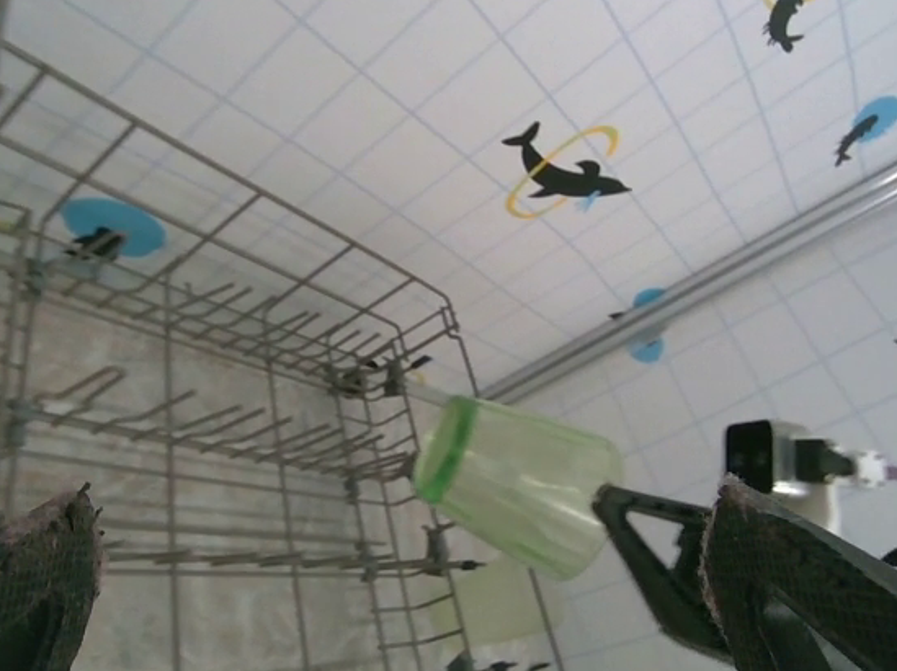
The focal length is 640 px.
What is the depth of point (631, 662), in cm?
77.9
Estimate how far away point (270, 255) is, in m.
0.629
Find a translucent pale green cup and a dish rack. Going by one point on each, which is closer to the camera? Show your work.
Translucent pale green cup: at (512, 474), depth: about 32.5 cm
Dish rack: at (221, 382), depth: about 59.3 cm
Comparison: 32.5 < 59.3
Closer to the camera: translucent pale green cup
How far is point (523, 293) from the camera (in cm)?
79.6
